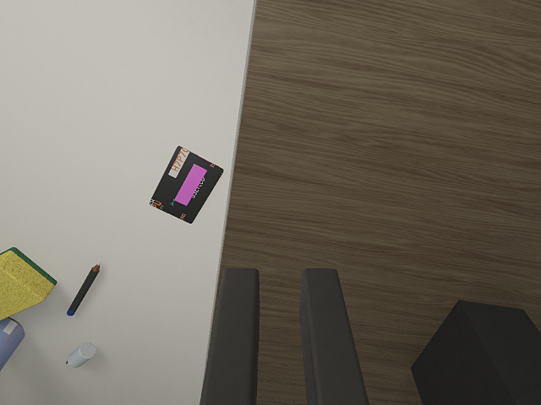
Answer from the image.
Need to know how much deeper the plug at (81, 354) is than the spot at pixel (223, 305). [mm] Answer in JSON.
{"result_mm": 425}
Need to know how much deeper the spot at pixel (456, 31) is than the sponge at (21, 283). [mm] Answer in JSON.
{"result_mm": 612}
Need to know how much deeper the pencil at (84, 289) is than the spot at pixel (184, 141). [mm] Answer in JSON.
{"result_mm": 111}
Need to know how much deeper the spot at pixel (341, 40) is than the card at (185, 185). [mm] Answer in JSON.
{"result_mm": 676}
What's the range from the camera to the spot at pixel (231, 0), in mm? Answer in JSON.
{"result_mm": 285}
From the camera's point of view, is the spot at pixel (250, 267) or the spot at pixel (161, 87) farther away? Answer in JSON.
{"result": "spot at pixel (250, 267)"}
